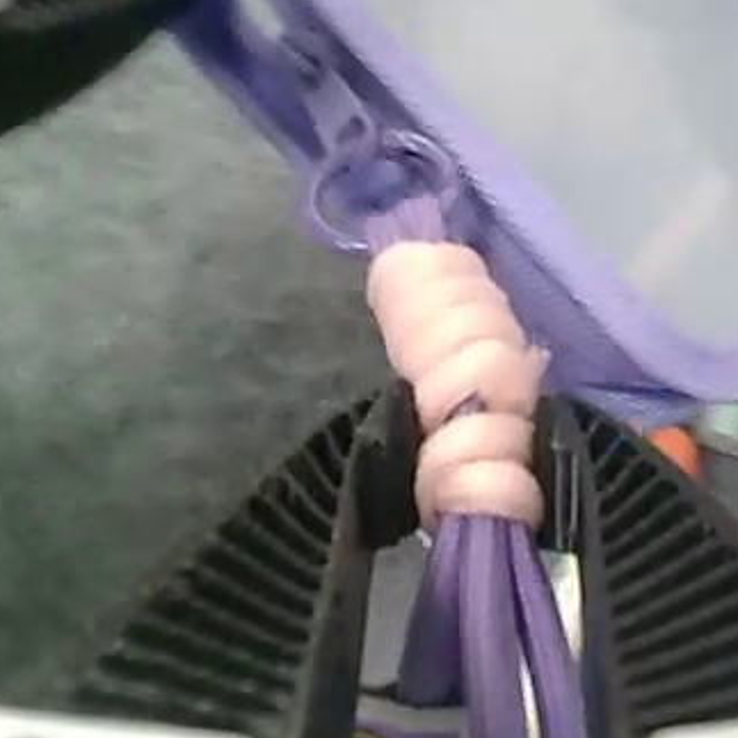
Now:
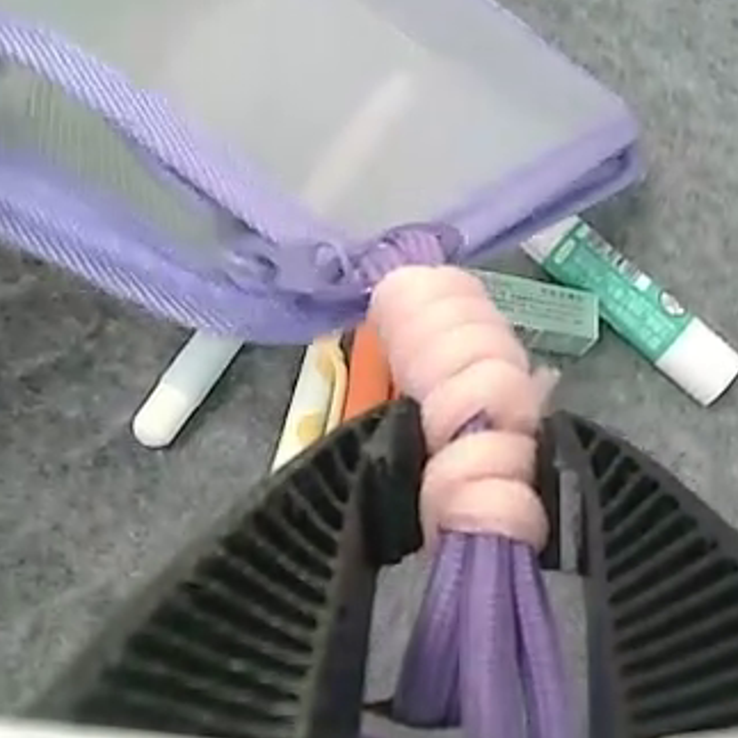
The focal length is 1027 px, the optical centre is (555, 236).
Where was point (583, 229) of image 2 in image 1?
out of view
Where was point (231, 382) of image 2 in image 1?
hidden
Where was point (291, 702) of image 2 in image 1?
on the gripper
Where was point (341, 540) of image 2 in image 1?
on the gripper
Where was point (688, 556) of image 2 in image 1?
on the gripper
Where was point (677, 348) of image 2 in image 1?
out of view
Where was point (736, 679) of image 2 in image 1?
on the gripper
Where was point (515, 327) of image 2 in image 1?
out of view
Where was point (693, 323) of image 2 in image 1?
out of view
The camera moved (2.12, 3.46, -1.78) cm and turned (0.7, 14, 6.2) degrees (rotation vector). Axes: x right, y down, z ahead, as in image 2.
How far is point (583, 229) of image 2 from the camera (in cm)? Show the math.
In image 1: out of view, so can't triangulate
Depth by eye ≈ 32.9 cm
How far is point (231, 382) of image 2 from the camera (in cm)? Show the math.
In image 1: hidden, so can't triangulate
Depth by eye ≈ 28.4 cm
